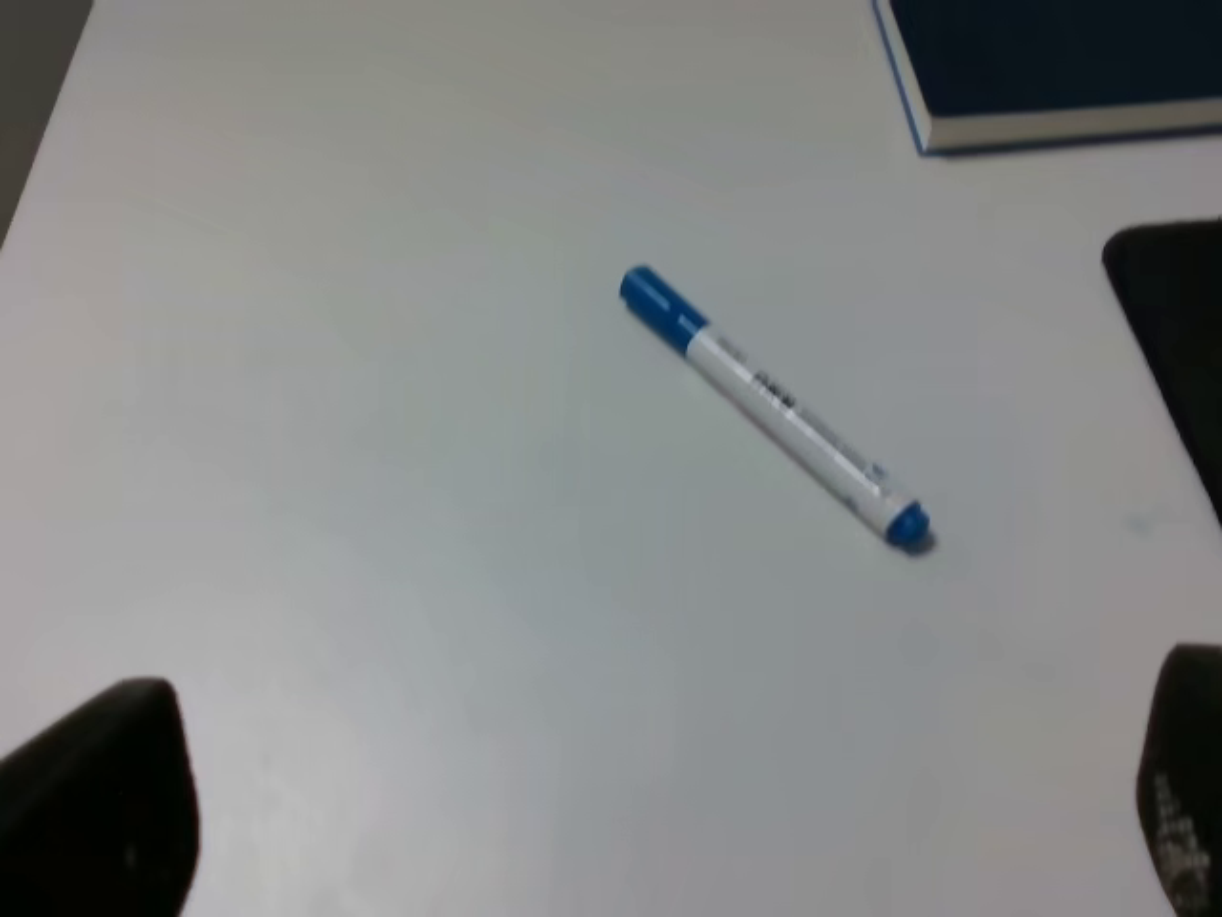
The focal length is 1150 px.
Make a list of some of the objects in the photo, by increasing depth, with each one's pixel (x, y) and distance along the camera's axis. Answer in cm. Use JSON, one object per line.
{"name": "blue and white marker", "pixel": [856, 482], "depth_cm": 36.9}
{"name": "black mouse pad", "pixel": [1167, 279], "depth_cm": 42.7}
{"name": "dark blue book", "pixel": [970, 73], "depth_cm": 46.7}
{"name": "black mouse pad", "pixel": [39, 39], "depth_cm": 49.2}

